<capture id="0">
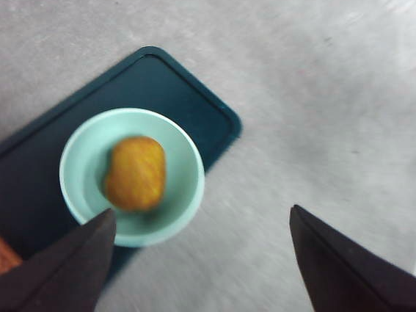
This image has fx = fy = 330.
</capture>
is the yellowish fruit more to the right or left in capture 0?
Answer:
left
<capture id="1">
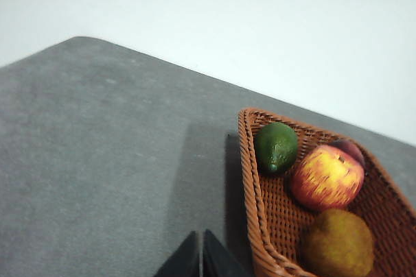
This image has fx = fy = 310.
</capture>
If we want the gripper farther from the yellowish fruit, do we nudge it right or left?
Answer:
left
